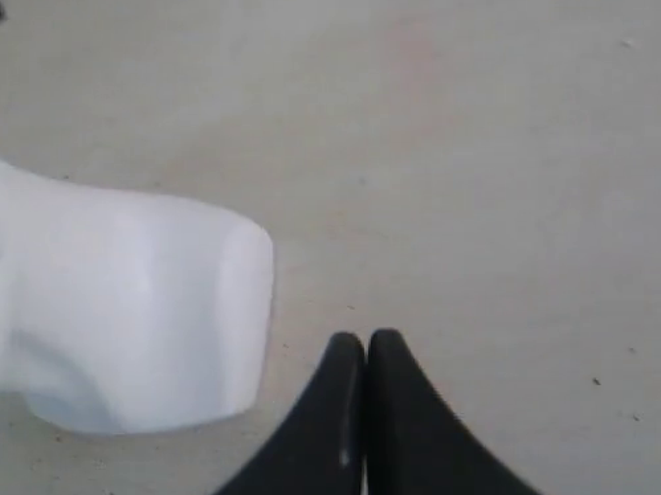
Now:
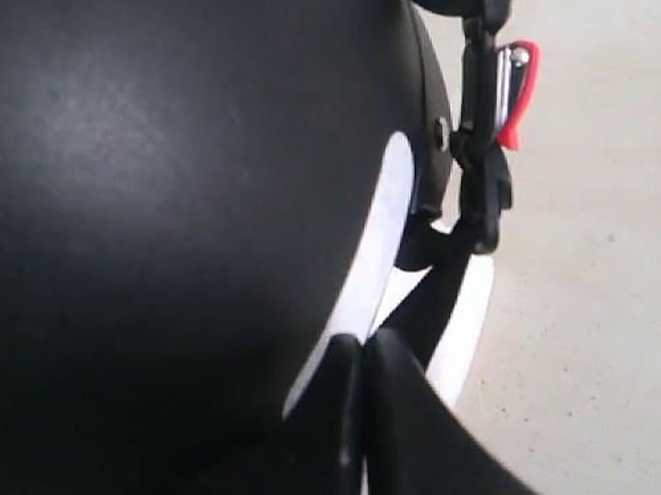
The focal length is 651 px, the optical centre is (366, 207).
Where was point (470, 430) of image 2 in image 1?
[278, 393]
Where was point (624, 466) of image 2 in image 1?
hidden
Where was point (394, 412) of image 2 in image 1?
on the gripper
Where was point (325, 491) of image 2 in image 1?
on the gripper
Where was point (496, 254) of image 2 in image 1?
[271, 227]
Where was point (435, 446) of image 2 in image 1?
on the gripper
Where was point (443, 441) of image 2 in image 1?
on the gripper
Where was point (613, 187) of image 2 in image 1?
[354, 137]
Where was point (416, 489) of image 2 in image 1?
on the gripper
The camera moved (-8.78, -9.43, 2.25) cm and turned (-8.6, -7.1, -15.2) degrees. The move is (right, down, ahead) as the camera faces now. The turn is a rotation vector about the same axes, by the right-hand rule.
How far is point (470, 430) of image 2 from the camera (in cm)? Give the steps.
Match in image 1: (278, 393)
Lens distortion: small
Corrected for the turn = (278, 393) rotated by (8.6, 7.1, 15.2) degrees = (329, 273)
Shift in y = 273 - 430 = -157 px
Pixels from centre = 273 - 207 = 66 px
Depth = (focal length * move down - pixels from centre * move ahead) / shift = (651 * (-9.43) - 66 * 2.25) / (-157) = (-6138.93 - 148.5) / (-157) = -6287.43 / (-157) = 40.0 cm
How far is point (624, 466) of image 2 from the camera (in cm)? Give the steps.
Match in image 1: hidden, so can't triangulate
Depth ≈ 36.4 cm
